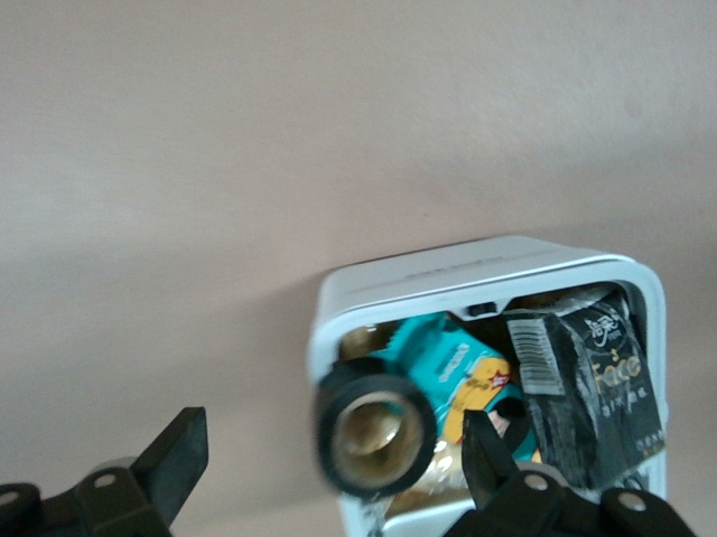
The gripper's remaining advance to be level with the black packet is 1.1 centimeters.
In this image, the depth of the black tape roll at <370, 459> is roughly 17.7 centimeters.
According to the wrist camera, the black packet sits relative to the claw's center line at 1.4 centimeters up.
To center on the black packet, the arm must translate right.
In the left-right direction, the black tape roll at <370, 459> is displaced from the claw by 1.4 centimeters right.
